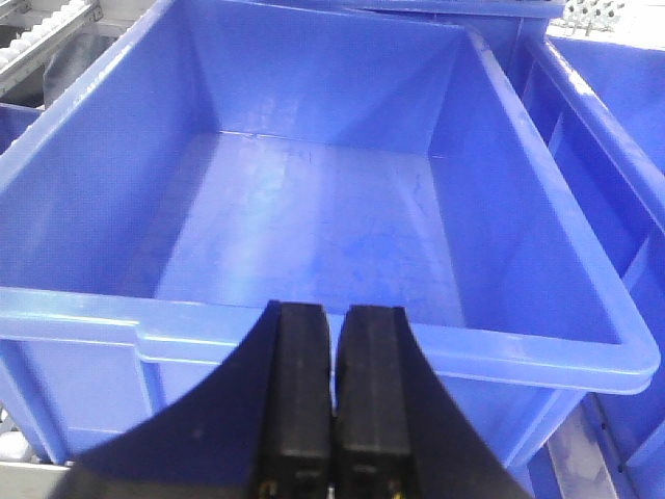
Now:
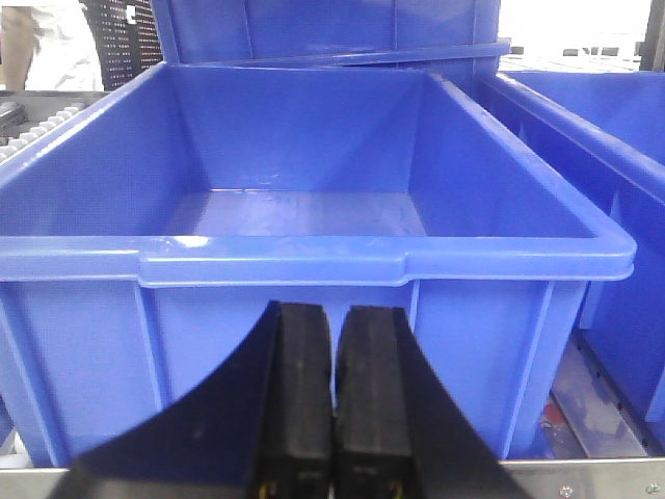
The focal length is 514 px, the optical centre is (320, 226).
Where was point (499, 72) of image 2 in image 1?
[546, 38]
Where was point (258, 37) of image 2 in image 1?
out of view
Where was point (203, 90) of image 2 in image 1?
[218, 27]
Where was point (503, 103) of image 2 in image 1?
[545, 82]
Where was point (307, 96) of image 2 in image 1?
[331, 44]
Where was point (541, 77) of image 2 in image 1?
[592, 49]
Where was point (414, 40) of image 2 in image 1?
out of view
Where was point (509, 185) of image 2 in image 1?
[536, 222]
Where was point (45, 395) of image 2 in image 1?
[45, 410]
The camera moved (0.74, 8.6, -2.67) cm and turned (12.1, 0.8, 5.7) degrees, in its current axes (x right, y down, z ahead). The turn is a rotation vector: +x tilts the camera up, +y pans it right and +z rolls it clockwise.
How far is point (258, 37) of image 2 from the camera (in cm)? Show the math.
In image 1: out of view, so can't triangulate
Depth ≈ 67.9 cm
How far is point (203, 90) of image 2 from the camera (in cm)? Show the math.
In image 1: (218, 27)
Lens distortion: small
With the camera's turn undone = (218, 27) rotated by (-12.1, -0.8, -5.7) degrees = (203, 154)
Shift in y = 154 - 90 = 64 px
Pixels from centre = 154 - 226 = -72 px
Depth = (focal length · move down - pixels from centre · move ahead) / shift = (514 · 8.6 - (-72) · (-2.67)) / 64 = (4420.4 - 192.24) / 64 = 4228.16 / 64 = 66.1 cm
